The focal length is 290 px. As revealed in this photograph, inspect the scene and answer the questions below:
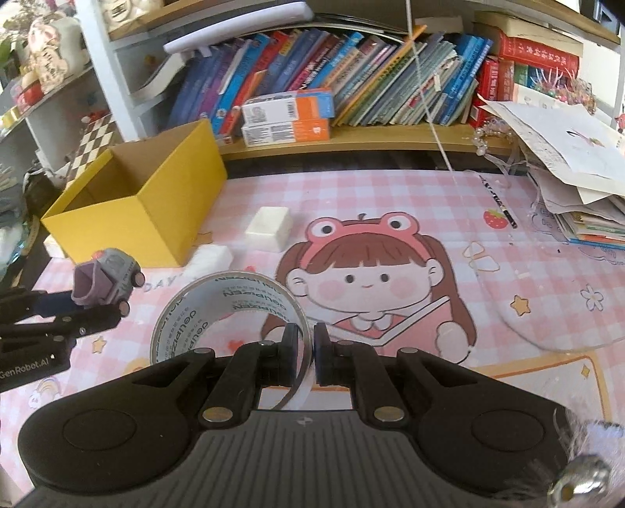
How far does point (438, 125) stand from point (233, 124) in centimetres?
37.5

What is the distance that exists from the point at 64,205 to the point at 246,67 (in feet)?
1.261

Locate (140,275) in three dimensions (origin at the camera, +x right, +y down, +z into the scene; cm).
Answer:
(-13.2, 1.2, 21.0)

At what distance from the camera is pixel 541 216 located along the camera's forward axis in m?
0.318

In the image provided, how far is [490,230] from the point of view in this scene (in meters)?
0.317

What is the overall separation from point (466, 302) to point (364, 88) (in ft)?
1.203

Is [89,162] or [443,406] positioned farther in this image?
[89,162]

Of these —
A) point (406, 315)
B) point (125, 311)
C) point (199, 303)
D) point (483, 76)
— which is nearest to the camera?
point (199, 303)

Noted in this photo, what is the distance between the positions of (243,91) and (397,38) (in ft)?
0.916

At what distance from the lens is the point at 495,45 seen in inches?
12.58

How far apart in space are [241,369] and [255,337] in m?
0.199

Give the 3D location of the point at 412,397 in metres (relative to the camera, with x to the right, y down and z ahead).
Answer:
(0.030, 0.037, 0.069)

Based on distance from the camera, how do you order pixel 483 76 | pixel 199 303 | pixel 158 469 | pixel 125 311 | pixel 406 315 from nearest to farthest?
pixel 158 469 < pixel 199 303 < pixel 125 311 < pixel 406 315 < pixel 483 76

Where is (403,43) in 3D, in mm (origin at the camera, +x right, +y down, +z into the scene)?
(155, -335, 339)

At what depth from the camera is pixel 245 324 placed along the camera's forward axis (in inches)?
11.12

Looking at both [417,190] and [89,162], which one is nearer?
[417,190]

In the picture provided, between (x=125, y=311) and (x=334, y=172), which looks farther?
(x=334, y=172)

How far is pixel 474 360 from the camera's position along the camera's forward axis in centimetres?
21.7

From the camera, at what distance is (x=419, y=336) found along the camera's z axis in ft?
0.804

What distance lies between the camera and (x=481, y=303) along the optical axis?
0.254 metres

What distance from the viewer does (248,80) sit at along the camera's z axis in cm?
43.1

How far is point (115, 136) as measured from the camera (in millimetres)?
461

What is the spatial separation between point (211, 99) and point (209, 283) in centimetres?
46.0
